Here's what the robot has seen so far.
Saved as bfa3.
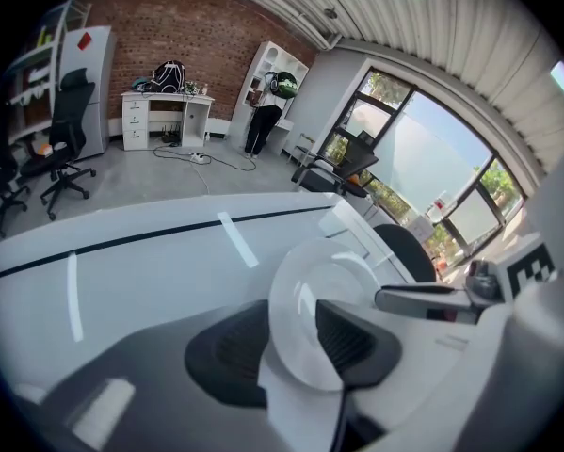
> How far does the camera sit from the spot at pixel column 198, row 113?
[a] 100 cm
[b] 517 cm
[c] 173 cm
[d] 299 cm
c
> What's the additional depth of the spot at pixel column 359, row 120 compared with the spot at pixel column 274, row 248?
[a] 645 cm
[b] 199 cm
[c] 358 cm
b
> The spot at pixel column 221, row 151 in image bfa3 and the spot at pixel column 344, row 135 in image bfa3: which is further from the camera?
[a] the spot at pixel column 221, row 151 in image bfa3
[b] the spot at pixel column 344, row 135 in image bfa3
b
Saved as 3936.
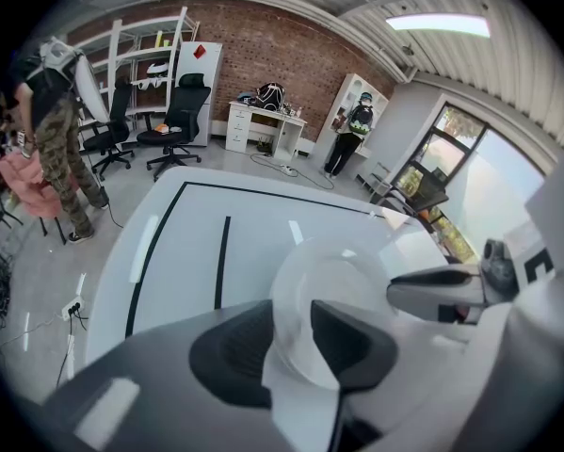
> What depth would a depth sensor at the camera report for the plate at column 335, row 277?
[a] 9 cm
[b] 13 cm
b
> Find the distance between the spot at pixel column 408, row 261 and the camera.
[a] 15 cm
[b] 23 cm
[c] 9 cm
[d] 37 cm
b
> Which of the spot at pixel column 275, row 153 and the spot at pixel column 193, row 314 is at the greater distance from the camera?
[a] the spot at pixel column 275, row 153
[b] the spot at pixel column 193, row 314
a
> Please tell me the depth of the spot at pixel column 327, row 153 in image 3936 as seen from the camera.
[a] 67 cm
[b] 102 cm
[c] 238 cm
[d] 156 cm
c
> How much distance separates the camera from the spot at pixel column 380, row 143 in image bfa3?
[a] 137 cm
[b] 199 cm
b
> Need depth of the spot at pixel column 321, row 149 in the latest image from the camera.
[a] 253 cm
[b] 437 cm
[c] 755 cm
a
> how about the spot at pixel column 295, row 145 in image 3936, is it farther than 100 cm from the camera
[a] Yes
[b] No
a
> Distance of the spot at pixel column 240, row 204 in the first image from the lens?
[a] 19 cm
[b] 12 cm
a
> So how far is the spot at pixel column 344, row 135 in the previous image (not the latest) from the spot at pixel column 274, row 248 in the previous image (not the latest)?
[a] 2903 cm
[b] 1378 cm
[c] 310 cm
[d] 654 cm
c
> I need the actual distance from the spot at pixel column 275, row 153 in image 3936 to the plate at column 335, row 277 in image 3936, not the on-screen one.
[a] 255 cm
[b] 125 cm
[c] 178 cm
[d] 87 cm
a
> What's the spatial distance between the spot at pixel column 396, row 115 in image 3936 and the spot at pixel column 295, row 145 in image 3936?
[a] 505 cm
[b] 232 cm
b
